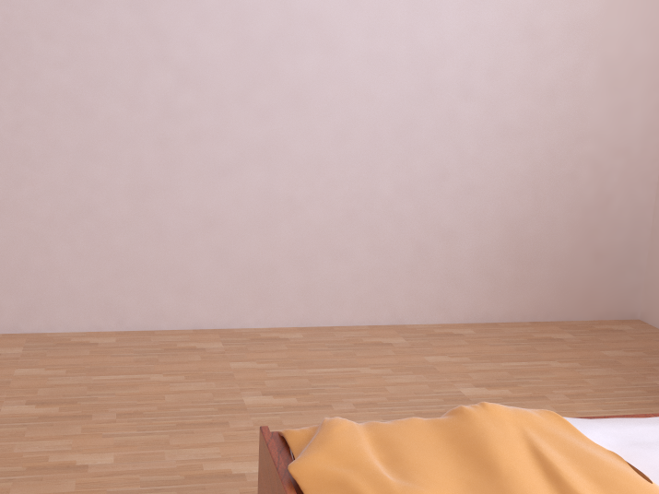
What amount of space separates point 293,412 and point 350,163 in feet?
4.29

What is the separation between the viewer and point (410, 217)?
12.4ft

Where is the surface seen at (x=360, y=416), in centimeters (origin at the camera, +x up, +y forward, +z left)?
(-57, 276, -11)

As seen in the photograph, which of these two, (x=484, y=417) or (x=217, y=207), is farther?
(x=217, y=207)

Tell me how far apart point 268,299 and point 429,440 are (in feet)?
6.31

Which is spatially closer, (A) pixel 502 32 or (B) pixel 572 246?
(A) pixel 502 32

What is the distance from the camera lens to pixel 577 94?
152 inches

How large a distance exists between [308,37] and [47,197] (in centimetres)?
129

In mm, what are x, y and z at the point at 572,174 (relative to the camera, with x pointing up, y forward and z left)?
(339, 3929, -1141)

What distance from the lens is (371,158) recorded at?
12.0 ft

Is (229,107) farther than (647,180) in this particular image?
No

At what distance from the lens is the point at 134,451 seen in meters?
2.40

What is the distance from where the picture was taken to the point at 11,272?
3.38 m

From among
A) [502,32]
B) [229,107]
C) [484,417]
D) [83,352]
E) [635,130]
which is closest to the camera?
[484,417]

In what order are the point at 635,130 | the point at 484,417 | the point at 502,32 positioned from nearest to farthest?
1. the point at 484,417
2. the point at 502,32
3. the point at 635,130

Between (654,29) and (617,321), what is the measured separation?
139 centimetres

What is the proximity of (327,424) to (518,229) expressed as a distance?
2.30 m

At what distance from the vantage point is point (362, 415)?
277 centimetres

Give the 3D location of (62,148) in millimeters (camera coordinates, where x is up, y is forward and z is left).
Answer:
(406, 3333, 1105)

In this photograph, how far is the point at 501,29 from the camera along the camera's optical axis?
370cm

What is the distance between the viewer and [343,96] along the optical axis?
3.58m

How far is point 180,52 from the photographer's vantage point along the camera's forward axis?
338 centimetres

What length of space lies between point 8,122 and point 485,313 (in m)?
2.32
